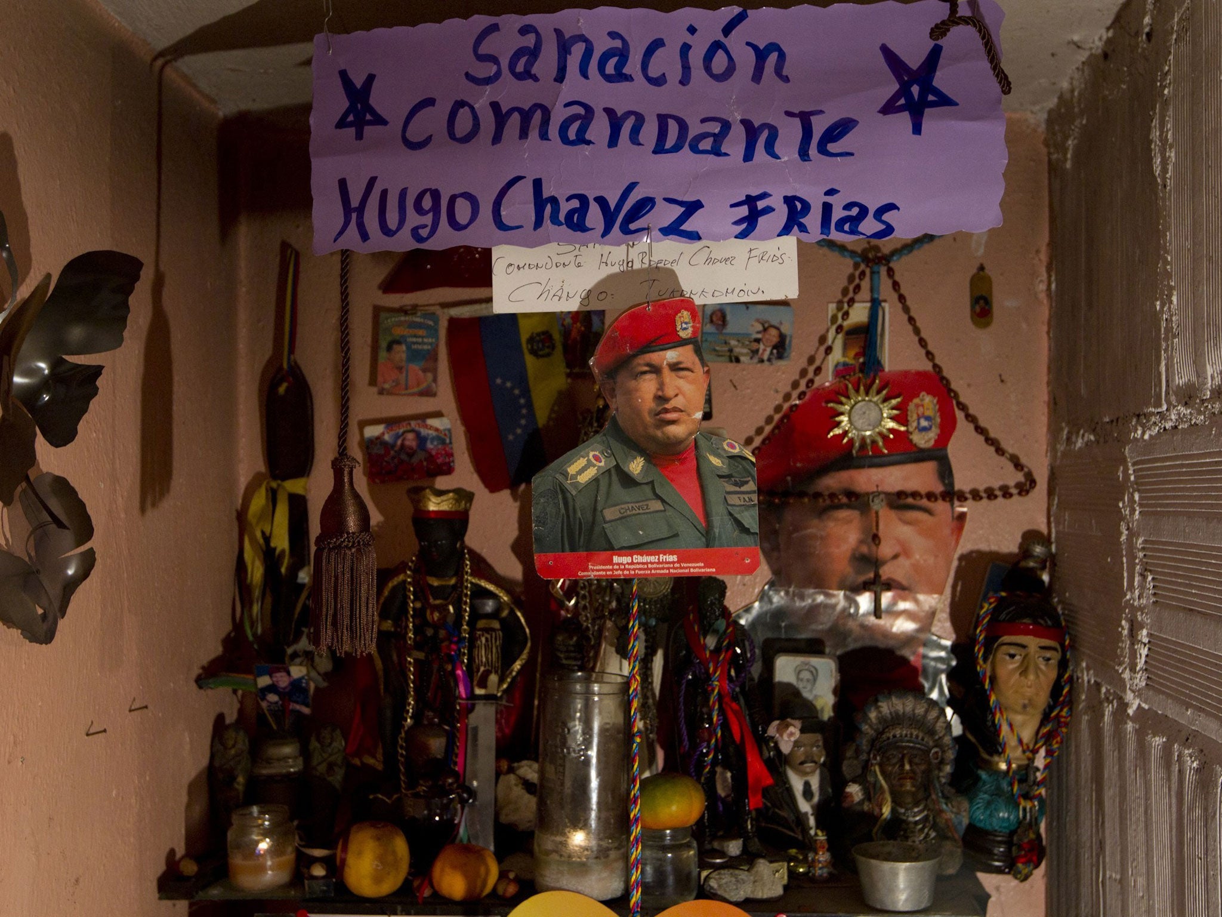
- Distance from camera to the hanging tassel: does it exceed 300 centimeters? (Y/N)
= N.
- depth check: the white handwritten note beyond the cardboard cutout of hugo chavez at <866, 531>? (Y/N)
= N.
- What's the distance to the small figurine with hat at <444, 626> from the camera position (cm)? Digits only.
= 152
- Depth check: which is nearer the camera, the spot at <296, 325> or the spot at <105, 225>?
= spot at <105, 225>
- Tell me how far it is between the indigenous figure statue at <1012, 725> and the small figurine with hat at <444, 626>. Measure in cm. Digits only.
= 60
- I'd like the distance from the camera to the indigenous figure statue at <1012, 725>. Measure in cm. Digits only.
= 149
